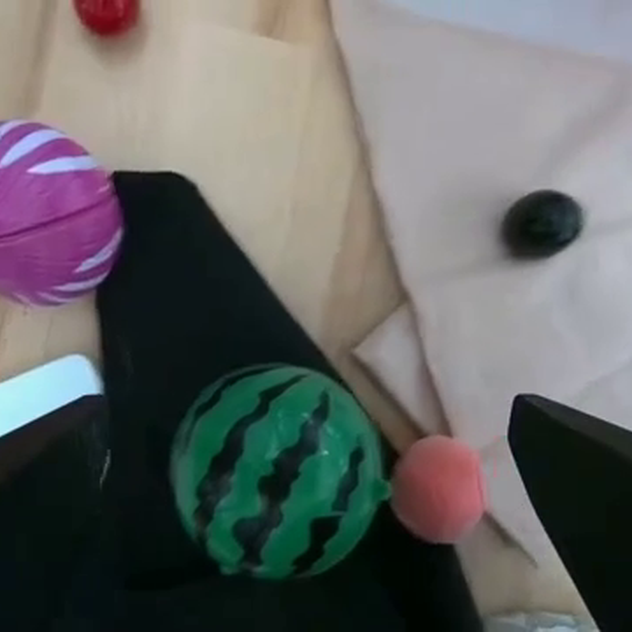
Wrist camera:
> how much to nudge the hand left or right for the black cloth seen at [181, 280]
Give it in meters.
left 0.039
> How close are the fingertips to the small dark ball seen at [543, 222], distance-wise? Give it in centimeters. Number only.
13.1
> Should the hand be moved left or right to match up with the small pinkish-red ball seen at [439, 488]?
right
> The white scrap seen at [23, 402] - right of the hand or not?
no
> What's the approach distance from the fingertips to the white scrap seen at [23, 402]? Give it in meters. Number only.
0.078
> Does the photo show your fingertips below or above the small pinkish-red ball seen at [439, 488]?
above
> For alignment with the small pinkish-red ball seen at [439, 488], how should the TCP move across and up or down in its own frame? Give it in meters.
right 0.046, then down 0.059
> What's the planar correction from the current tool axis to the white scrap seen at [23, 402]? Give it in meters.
left 0.094, then down 0.039
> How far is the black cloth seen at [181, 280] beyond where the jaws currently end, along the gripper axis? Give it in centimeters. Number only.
9.4
